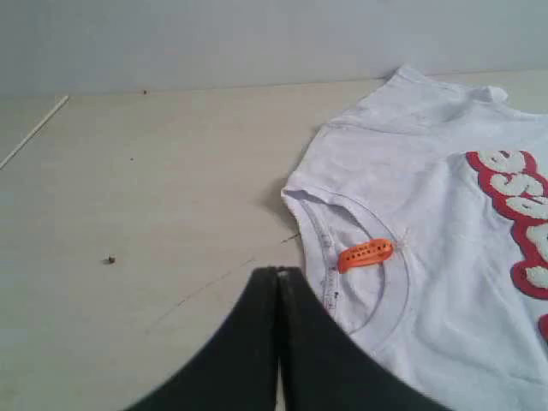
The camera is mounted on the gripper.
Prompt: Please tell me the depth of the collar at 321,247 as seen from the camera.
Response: around 374 millimetres

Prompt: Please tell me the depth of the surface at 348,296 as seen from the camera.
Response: around 330 millimetres

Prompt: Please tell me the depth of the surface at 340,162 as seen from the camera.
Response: around 488 millimetres

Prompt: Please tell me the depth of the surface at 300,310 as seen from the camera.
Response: around 90 millimetres

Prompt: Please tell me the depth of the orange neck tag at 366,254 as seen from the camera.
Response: around 351 millimetres

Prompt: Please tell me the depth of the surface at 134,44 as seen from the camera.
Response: around 639 millimetres

